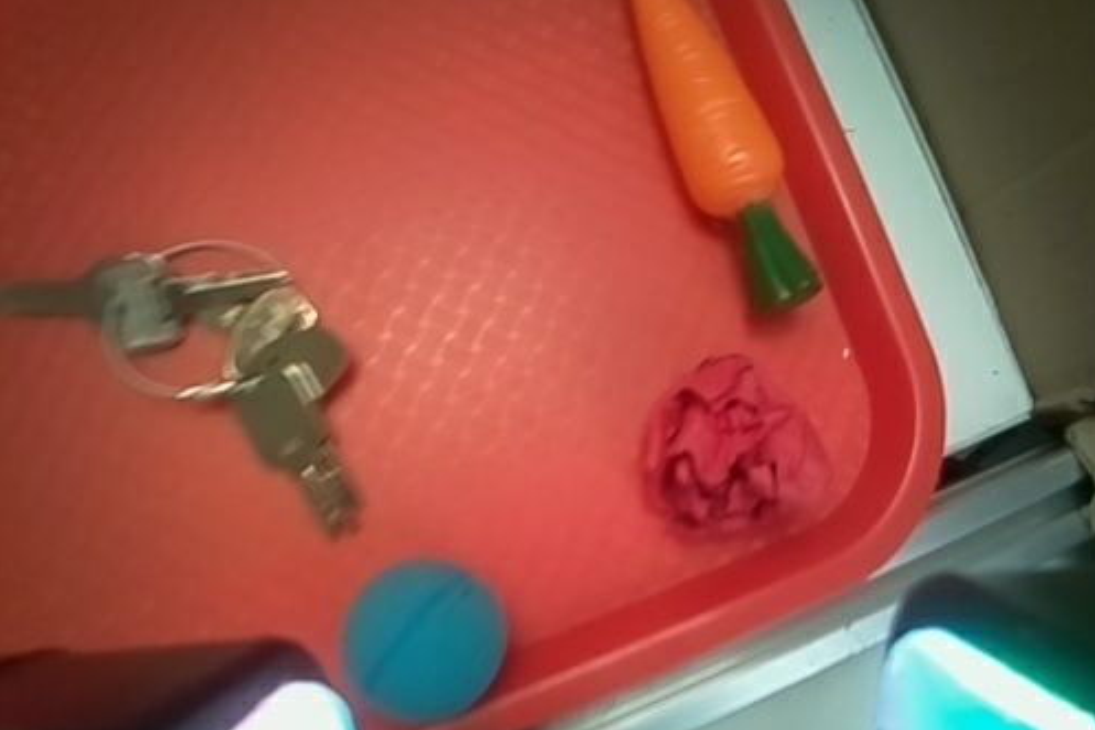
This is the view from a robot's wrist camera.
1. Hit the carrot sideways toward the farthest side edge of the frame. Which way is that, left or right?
left
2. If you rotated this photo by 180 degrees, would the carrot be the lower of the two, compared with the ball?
yes
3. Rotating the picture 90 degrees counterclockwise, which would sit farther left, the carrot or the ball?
the carrot
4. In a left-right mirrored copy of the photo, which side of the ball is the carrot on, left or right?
left
